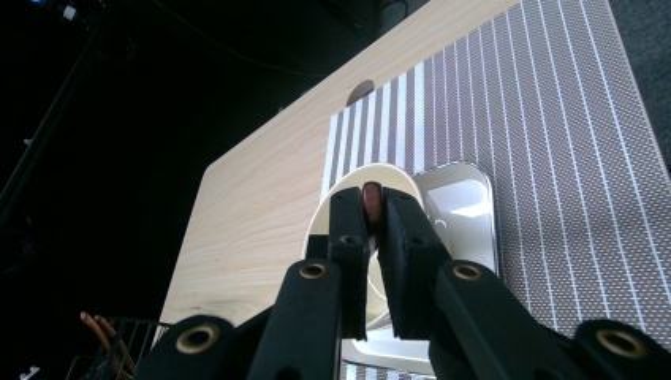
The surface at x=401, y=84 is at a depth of 15.1 in.
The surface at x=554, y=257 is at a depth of 8.2 in.
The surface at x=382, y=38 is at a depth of 17.8 in.
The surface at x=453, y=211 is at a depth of 10.6 in.
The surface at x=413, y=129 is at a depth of 13.5 in.
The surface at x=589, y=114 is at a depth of 8.7 in.
